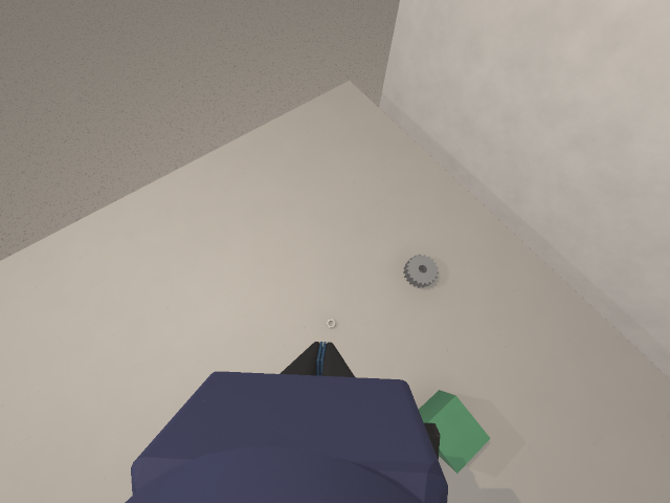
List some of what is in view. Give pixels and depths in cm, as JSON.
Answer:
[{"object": "cube", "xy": [453, 429], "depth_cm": 33.5}, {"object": "gear", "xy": [423, 266], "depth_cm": 45.5}]

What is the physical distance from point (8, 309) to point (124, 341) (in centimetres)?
20.7

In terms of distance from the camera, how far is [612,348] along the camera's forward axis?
0.428m

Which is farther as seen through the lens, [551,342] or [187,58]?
[187,58]

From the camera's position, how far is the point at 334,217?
50.7 centimetres

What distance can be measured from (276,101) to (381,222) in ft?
5.157

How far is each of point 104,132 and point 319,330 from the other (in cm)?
196.9

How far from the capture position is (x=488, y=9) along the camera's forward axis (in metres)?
0.452

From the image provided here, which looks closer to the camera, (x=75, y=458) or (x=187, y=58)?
(x=75, y=458)

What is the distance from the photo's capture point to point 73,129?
5.237ft

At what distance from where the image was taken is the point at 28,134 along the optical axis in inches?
62.09

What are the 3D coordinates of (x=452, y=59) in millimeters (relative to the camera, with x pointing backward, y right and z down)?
(-549, 243, -396)

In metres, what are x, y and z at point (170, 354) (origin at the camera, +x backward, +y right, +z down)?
(-0.416, -0.257, 0.161)

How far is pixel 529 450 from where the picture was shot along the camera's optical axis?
1.238 feet

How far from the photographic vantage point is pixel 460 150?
0.662 meters

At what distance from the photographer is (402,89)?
703mm

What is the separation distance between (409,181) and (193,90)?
6.021 feet

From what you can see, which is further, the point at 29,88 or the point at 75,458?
the point at 29,88
